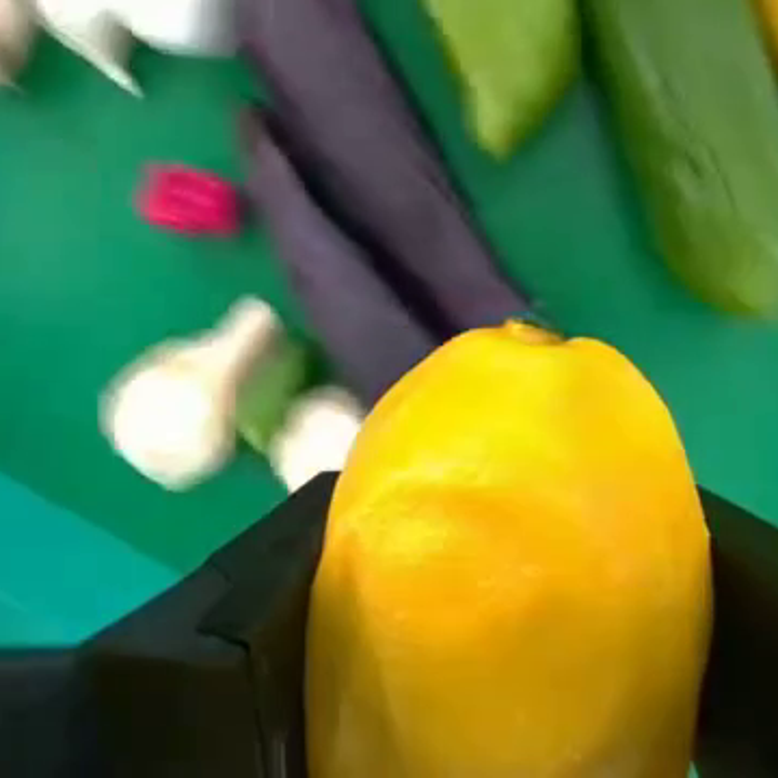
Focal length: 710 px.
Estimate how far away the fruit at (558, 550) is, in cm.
7.6
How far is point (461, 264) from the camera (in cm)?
21.6
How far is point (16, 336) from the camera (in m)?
0.283
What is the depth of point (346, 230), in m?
0.231
